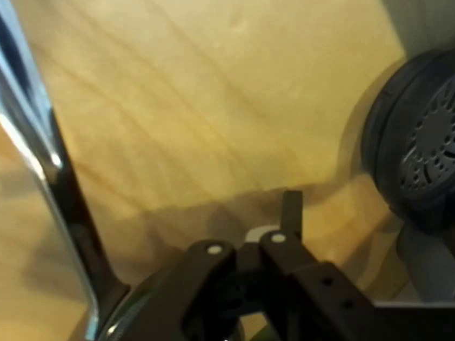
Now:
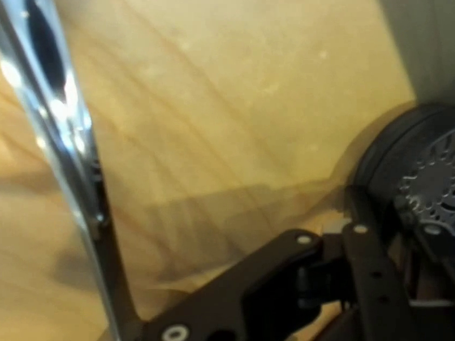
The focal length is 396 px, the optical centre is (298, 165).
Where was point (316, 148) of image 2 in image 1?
[298, 97]
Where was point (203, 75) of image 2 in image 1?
[164, 12]
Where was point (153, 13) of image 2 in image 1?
out of view
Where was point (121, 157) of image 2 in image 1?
[82, 107]
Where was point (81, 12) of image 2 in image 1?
out of view
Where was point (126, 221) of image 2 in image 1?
[97, 181]
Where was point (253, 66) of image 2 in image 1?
[218, 1]
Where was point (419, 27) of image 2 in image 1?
out of view
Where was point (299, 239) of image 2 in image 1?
on the gripper
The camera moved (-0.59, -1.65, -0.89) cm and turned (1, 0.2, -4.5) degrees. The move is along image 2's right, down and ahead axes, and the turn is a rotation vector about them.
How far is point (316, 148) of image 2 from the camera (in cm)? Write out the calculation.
Same point in image 1: (298, 97)
Lens distortion: small
Corrected for the turn = (298, 97) rotated by (-1, -0.2, 4.5) degrees = (302, 104)
Parallax in y = 104 - 148 = -44 px
Pixels from centre = 104 - 165 = -61 px
Depth = (focal length * move down - pixels from centre * move ahead) / parallax = (396 * (-1.65) - (-61) * (-0.89)) / (-44) = (-653.4 - 54.29) / (-44) = -707.69 / (-44) = 16.1 cm
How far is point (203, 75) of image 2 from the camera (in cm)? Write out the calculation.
Same point in image 1: (164, 12)
Lens distortion: small
Corrected for the turn = (164, 12) rotated by (-1, -0.2, 4.5) degrees = (175, 10)
Parallax in y = 10 - 75 = -65 px
Pixels from centre = 10 - 165 = -155 px
Depth = (focal length * move down - pixels from centre * move ahead) / parallax = (396 * (-1.65) - (-155) * (-0.89)) / (-65) = (-653.4 - 137.95) / (-65) = -791.35 / (-65) = 12.2 cm
